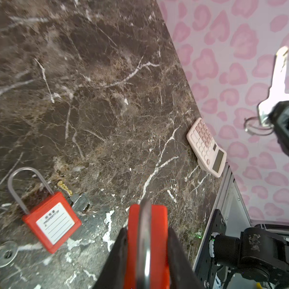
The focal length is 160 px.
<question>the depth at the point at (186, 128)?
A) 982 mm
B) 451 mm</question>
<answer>B)</answer>
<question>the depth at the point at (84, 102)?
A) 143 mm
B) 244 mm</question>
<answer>B)</answer>
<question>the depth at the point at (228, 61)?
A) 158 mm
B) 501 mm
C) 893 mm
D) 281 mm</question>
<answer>B)</answer>
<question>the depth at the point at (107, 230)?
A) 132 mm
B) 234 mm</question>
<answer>B)</answer>
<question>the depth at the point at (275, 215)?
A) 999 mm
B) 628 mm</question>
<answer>B)</answer>
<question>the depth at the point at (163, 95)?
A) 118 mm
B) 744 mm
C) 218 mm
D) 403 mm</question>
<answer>D)</answer>
